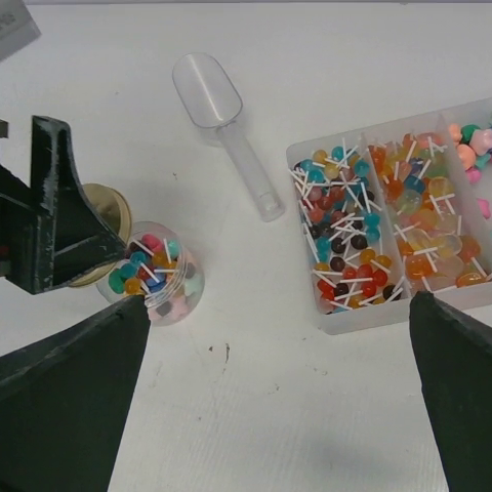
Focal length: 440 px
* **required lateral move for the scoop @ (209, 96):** Left.
